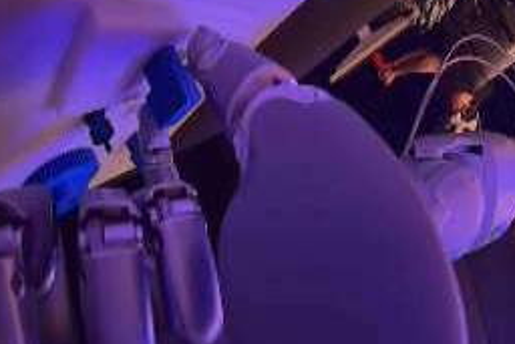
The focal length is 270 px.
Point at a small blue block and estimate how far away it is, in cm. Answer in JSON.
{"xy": [174, 93], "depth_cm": 11.6}
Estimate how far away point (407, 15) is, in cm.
113.3
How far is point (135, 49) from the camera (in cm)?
10.7
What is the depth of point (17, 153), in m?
0.117
